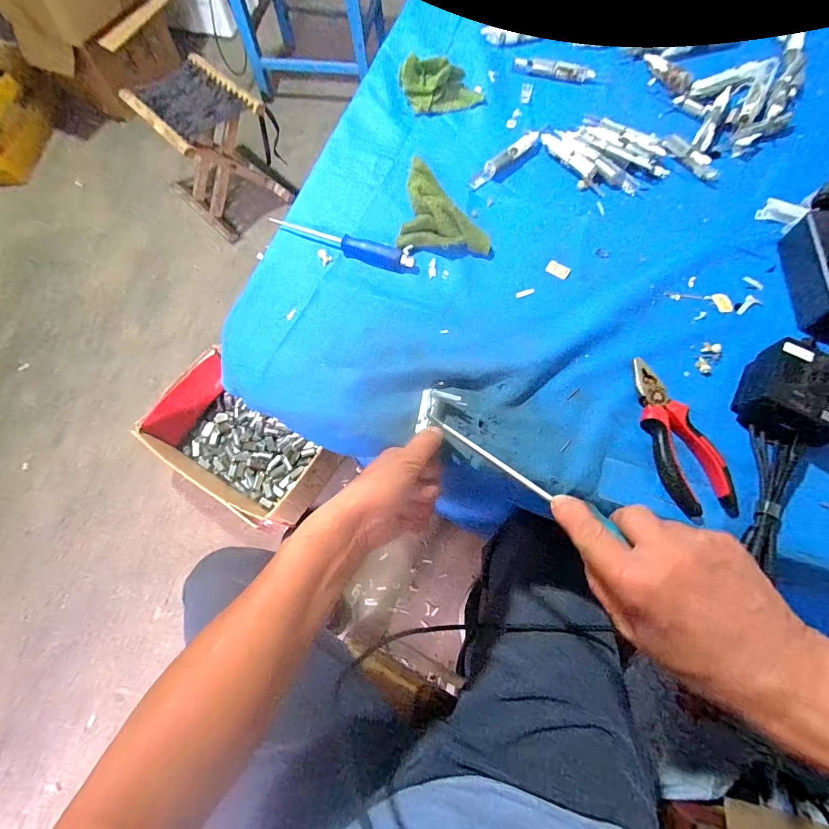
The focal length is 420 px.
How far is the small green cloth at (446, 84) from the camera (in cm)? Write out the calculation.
Edges: (404, 94), (482, 94)
True size across the view: about 11.2 cm
Size in the image = 482 - 404 = 78 px
Depth = focal length * true size / size in the image = 420 * 11.2 / 78 = 60.3 cm
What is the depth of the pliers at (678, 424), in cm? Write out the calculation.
Edges: (632, 361), (737, 517)
True size across the view: about 18.0 cm
Size in the image = sqrt((737 - 632)^2 + (517 - 361)^2) = 188 px
Depth = focal length * true size / size in the image = 420 * 18.0 / 188 = 40.2 cm
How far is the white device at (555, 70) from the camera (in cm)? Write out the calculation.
Edges: (513, 64), (596, 77)
True size across the view: about 12.4 cm
Size in the image = sqrt((596 - 513)^2 + (77 - 64)^2) = 84 px
Depth = focal length * true size / size in the image = 420 * 12.4 / 84 = 62.0 cm
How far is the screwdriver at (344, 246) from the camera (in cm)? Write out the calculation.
Edges: (271, 222), (413, 257)
True size across the view: about 17.5 cm
Size in the image = sqrt((413 - 271)^2 + (257 - 222)^2) = 146 px
Depth = focal length * true size / size in the image = 420 * 17.5 / 146 = 50.3 cm
